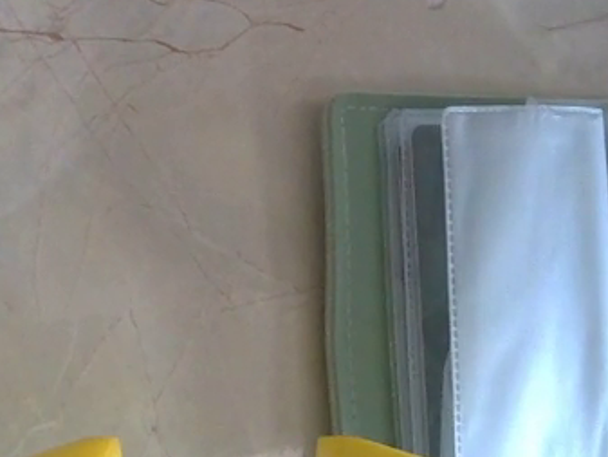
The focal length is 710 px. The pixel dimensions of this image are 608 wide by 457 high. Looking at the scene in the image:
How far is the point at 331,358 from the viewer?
0.152 meters

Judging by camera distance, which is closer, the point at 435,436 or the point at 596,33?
the point at 435,436

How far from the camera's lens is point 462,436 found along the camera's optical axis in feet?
0.512

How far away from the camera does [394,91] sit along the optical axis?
0.161 metres

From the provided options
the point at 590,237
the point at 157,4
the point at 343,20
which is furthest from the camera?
the point at 590,237

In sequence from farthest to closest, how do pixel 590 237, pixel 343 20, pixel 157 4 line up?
pixel 590 237, pixel 343 20, pixel 157 4

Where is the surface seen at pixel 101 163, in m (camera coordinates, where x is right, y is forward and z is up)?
(-0.037, 0.128, 0.012)

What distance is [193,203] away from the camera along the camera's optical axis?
0.450ft

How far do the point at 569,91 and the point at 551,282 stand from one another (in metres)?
0.052

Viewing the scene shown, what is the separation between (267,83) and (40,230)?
0.179 ft

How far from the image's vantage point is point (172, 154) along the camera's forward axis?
13.5 centimetres

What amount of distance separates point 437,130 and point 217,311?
62mm

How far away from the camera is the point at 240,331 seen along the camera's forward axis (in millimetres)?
142

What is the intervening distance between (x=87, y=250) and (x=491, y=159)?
0.090 m

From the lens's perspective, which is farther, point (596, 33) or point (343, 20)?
point (596, 33)

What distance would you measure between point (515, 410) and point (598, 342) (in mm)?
31

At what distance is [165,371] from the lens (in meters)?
0.134

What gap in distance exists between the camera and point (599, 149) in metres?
0.180

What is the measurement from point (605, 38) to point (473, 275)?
8.2 centimetres

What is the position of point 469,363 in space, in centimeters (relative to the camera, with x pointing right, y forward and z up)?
(3.5, 15.7, -2.9)

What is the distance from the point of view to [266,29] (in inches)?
5.70

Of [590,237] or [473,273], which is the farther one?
[590,237]

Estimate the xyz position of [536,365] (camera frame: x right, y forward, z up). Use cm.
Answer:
(5.1, 16.6, -3.0)
